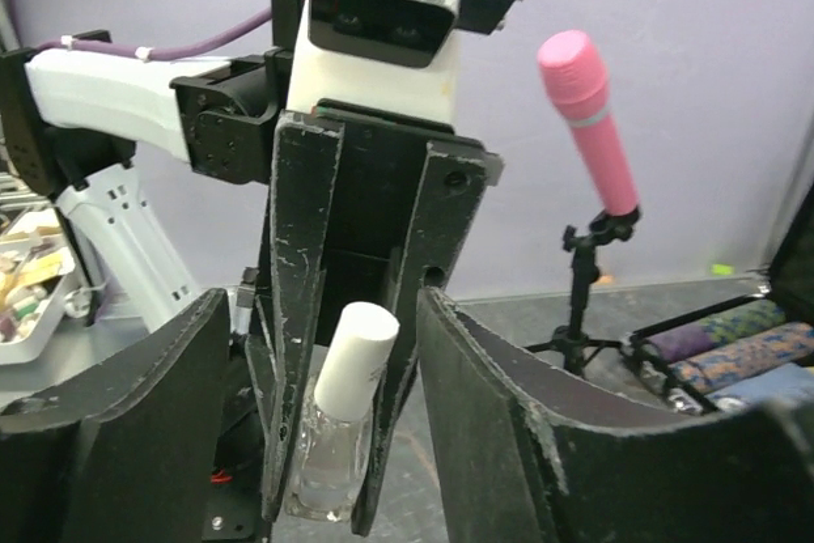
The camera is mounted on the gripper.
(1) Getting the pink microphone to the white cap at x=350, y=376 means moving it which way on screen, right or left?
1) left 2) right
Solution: 1)
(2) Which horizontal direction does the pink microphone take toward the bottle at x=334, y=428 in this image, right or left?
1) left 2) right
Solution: 1)
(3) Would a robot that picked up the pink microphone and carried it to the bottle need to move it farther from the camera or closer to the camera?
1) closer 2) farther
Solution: 1)
